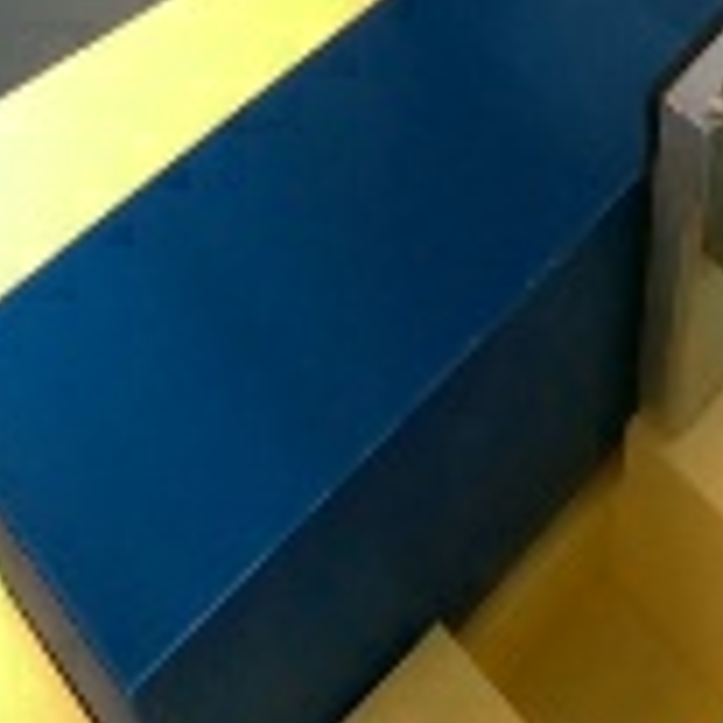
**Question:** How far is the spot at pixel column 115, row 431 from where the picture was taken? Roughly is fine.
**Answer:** around 10 centimeters

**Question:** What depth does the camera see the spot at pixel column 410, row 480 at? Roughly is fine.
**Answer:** around 10 centimeters

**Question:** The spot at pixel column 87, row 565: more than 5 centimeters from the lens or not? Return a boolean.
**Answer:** true

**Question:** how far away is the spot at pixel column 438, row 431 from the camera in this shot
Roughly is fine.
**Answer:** around 10 centimeters

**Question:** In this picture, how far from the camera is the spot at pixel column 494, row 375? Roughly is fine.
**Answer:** around 11 centimeters

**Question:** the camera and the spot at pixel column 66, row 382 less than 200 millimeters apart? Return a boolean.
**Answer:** true

